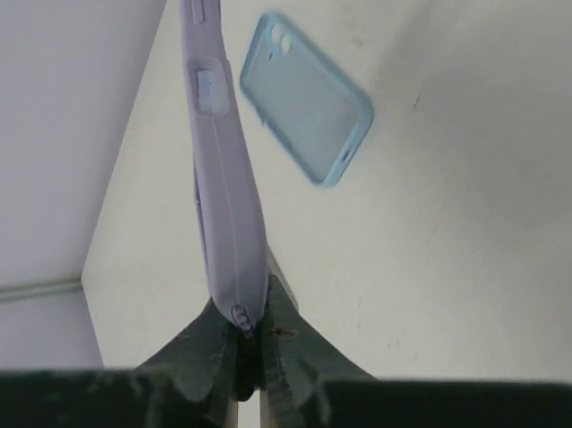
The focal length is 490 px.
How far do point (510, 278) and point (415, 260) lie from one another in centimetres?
6.1

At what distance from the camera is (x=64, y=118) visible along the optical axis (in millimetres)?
659

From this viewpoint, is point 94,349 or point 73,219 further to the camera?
point 94,349

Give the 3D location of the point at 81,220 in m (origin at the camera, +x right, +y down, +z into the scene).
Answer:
(-0.370, 0.011, 0.859)

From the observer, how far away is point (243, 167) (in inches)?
4.10

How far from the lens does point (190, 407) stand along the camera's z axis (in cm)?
4.1

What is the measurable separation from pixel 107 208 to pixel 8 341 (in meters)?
0.342

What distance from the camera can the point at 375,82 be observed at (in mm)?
327

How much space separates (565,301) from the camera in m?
0.243

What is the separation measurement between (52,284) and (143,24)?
2.048 ft

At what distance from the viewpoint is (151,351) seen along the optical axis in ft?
2.305

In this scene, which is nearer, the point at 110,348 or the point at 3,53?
the point at 3,53

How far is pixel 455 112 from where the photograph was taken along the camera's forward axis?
28.3 cm

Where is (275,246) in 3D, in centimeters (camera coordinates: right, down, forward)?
(-1.0, 2.9, 43.2)

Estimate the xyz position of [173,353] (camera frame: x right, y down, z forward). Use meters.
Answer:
(-0.020, 0.025, 0.084)

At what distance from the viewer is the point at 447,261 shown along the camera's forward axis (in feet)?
0.966

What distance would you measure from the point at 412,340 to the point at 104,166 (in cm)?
60.9

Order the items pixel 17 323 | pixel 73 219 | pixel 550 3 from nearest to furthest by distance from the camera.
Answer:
1. pixel 550 3
2. pixel 73 219
3. pixel 17 323

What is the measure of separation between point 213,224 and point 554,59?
0.215 m

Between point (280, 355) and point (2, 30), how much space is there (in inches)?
22.95

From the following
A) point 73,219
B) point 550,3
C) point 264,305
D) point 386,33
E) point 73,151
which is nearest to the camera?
point 264,305

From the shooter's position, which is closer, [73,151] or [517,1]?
[517,1]

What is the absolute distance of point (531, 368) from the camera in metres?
0.258
